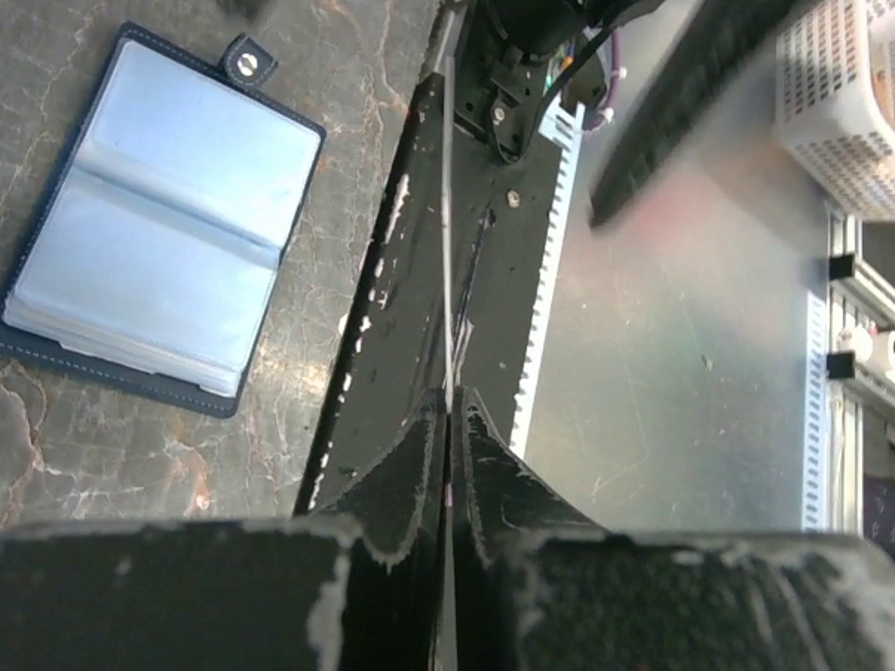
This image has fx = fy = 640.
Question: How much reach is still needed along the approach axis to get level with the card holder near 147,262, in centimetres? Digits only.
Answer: 11.1

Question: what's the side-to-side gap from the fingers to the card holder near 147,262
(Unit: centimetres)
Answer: 12.9 left

